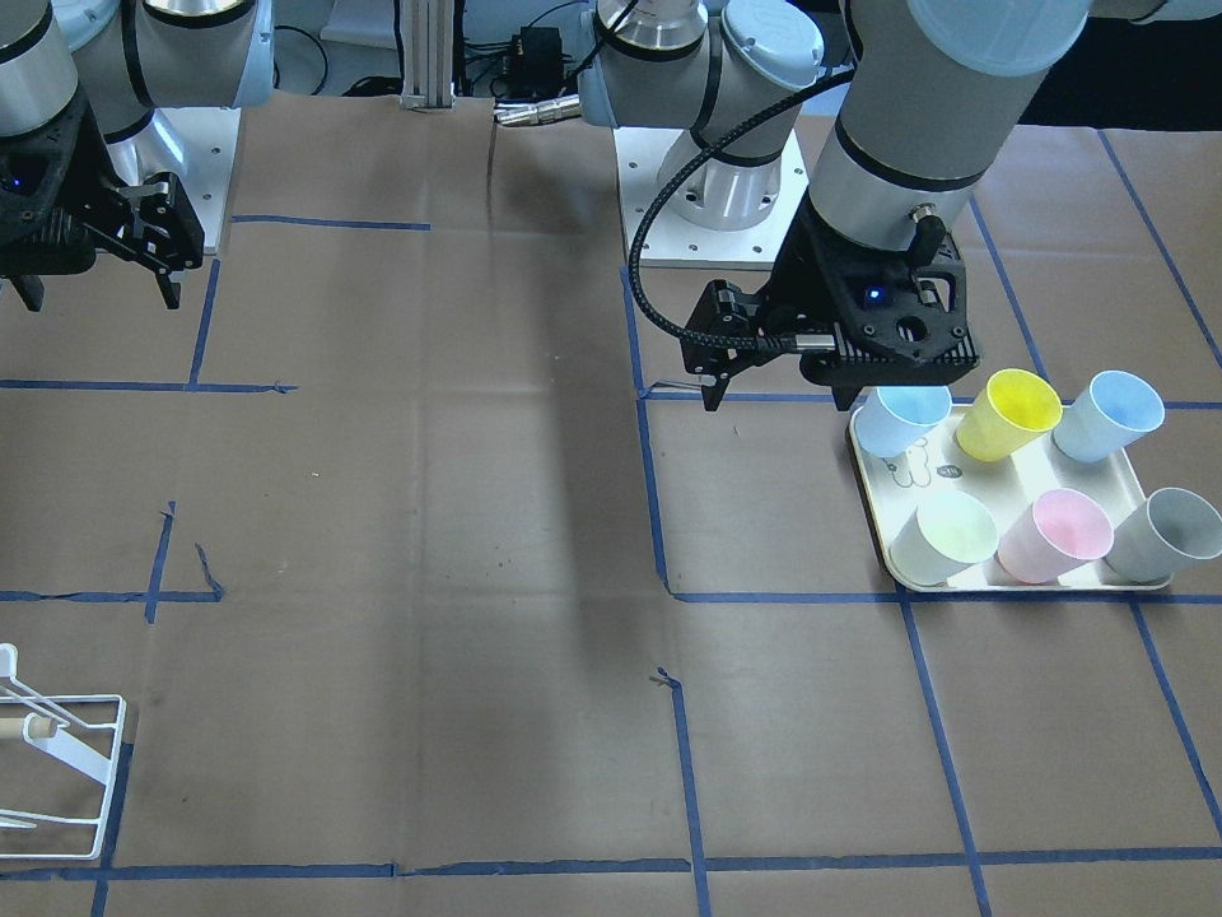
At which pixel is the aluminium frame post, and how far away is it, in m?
(427, 24), 1.090 m
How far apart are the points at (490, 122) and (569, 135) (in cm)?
10.5
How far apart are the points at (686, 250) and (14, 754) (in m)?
0.885
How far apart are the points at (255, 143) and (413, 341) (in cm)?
38.4
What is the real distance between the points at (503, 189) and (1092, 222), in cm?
76.9
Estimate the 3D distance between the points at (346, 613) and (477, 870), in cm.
25.5
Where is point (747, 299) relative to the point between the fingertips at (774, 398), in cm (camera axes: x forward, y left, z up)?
-8.8, 4.4, 5.1
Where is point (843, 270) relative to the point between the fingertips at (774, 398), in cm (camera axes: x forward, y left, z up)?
-16.5, 1.8, 5.2
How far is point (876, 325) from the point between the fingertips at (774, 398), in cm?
18.2
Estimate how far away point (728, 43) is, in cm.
93.4
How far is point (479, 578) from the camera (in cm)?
86.5
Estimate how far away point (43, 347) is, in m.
0.981
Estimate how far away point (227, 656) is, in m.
0.819
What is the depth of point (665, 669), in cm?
82.8
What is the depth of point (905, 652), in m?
0.843
